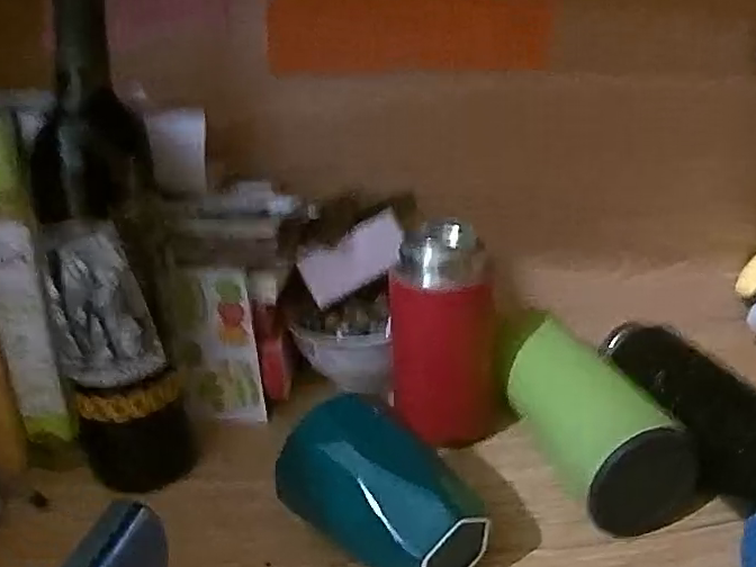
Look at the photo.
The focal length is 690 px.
Operator: When the green cup at pixel (597,428) is spotted after the black cup at pixel (749,433) during a straight side-to-side glance across the photo, toward which side, right or left, is the glance moving?
Robot: left
Operator: To make space for a caption beside the red cup at pixel (442,332), away from the dark wine bottle at pixel (108,259), should the image be padded on the right or left edge?
Robot: right
Operator: If the photo is revealed on screen with an upward wipe, which of the green cup at pixel (597,428) or the red cup at pixel (442,332) shows up first?
Robot: the green cup
Operator: From the camera's own point of view, is the green cup at pixel (597,428) toward its right or left?
Robot: right
Operator: Which edge of the image, left or right, should be trimmed inward to remove the dark wine bottle at pixel (108,259) while keeping the teal faceted cup at pixel (384,495)?
Robot: left
Operator: Measured horizontally, which is nearer the left border of the photo: the black cup at pixel (749,433) or the teal faceted cup at pixel (384,495)?
Robot: the teal faceted cup
